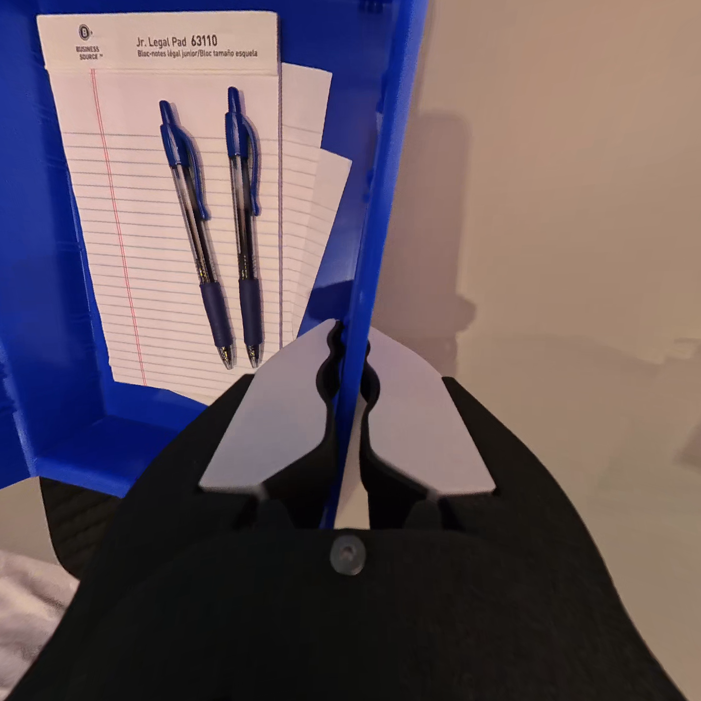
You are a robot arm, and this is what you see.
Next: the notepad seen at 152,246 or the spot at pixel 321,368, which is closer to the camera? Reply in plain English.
Should be the spot at pixel 321,368.
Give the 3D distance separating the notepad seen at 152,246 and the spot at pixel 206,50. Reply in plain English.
approx 10.4 cm
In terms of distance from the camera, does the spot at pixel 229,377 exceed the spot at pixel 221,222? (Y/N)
Y
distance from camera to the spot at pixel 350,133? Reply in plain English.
Roughly 14.9 cm from the viewpoint.
